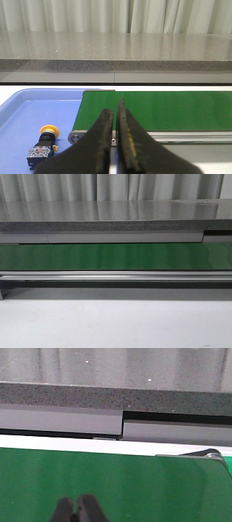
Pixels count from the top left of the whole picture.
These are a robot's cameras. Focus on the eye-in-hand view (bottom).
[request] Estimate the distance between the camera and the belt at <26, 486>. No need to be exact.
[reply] Roughly 35cm
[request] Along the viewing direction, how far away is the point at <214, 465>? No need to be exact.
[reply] Roughly 41cm
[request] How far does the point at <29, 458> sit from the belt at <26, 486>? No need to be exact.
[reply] Roughly 5cm
